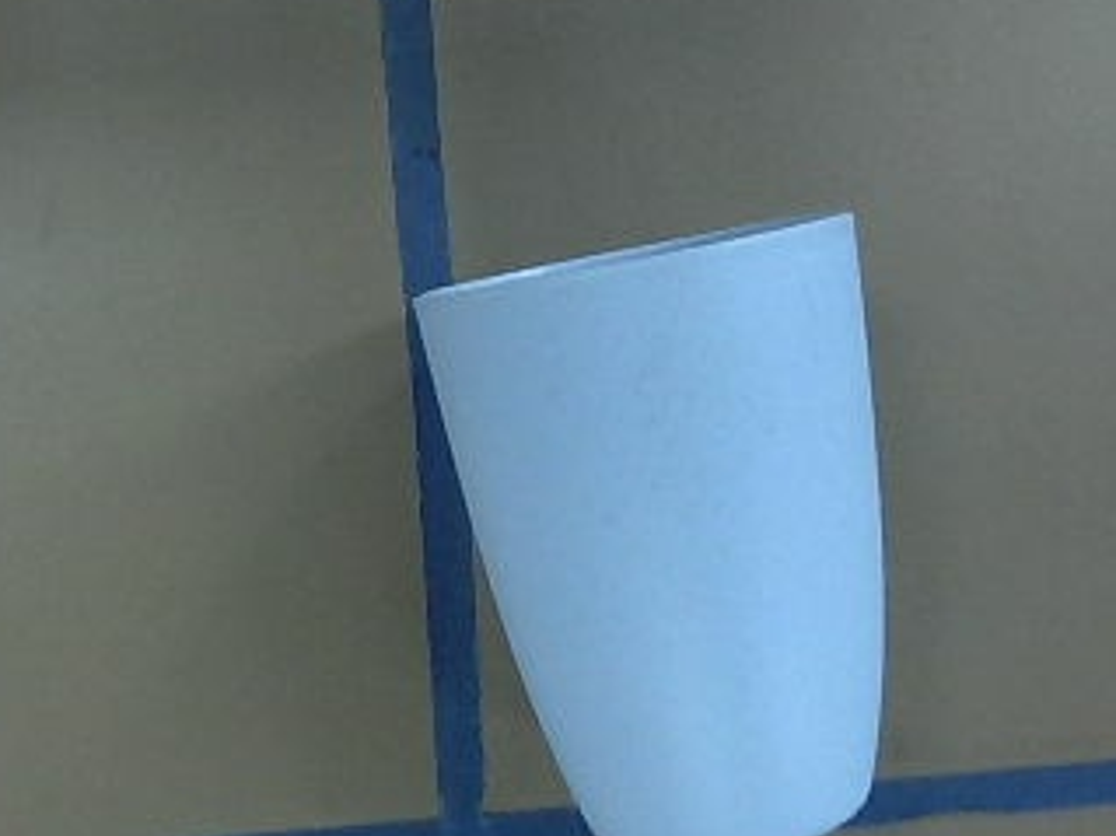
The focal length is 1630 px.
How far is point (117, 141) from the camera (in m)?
0.315
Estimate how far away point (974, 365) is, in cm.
33.6
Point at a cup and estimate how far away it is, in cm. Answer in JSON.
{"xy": [659, 404], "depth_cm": 25.3}
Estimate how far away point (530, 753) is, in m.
0.330
